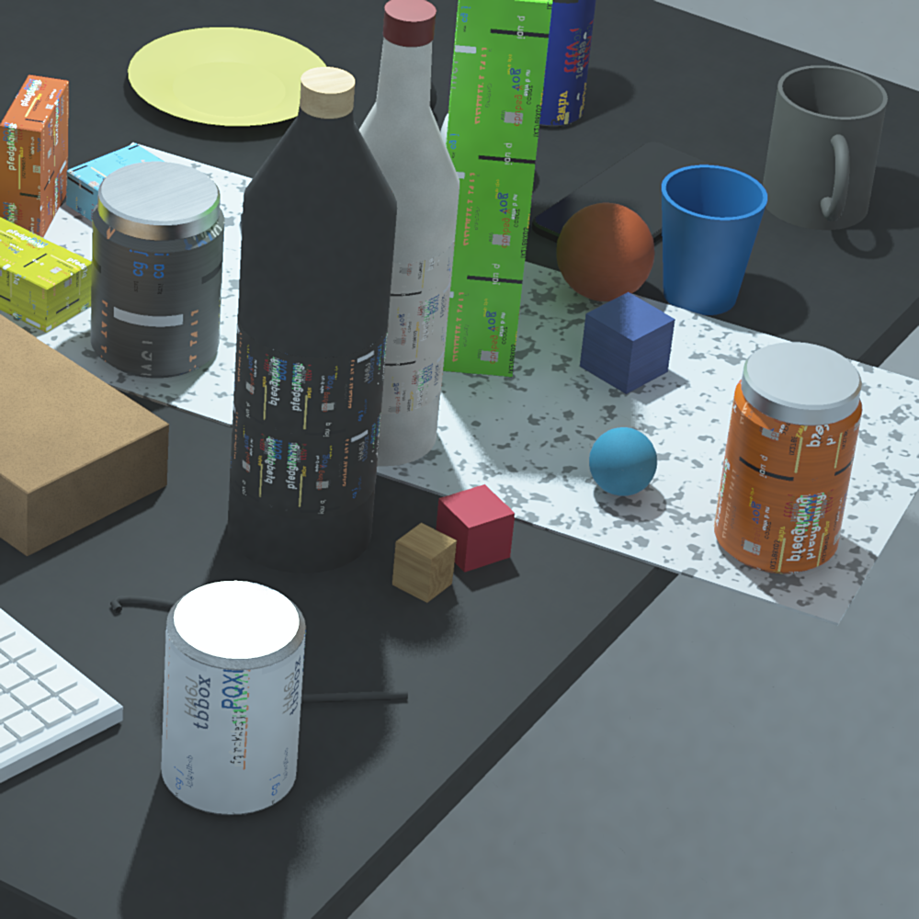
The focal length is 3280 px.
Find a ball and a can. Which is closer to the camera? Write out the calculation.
Ball: at (623, 461), depth ~ 202.4 cm
Can: at (232, 697), depth ~ 173.0 cm
Depths: 173.0 < 202.4
Closer: can
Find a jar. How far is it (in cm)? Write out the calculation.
Location: (156, 269)
Opposite edges: (155, 377), (159, 162)
Apparent size = sqrt((159 - 155)**2 + (377 - 162)**2) = 215 px
True size ~ 13.8 cm
Distance = focal length * true size / apparent size = 3280 * 13.8 / 215 = 210.5 cm
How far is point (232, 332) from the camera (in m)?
2.17
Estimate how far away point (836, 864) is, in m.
2.90
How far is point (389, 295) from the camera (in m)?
1.89
